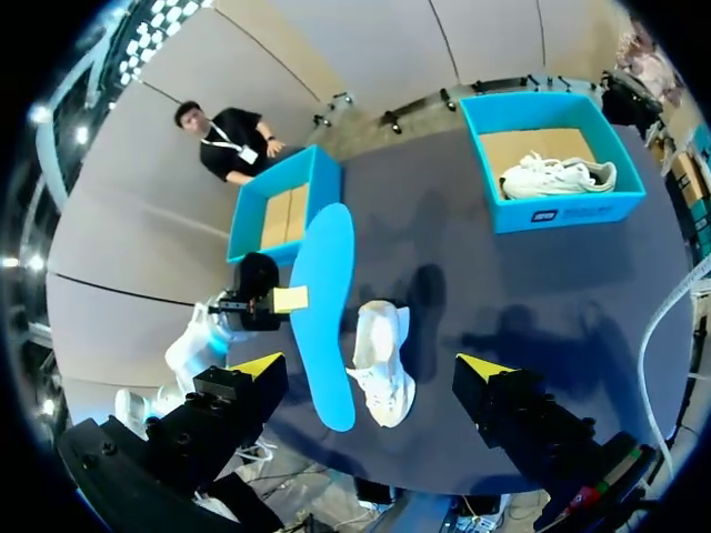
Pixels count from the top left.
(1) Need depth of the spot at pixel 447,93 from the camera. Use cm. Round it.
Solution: 136 centimetres
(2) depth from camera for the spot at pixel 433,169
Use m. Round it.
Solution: 0.56 metres
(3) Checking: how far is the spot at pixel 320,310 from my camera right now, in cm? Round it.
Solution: 22 centimetres
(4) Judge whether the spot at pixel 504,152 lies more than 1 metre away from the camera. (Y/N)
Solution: N
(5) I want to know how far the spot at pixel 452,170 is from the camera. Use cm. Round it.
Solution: 54 centimetres
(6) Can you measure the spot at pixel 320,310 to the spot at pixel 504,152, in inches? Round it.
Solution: 23 inches
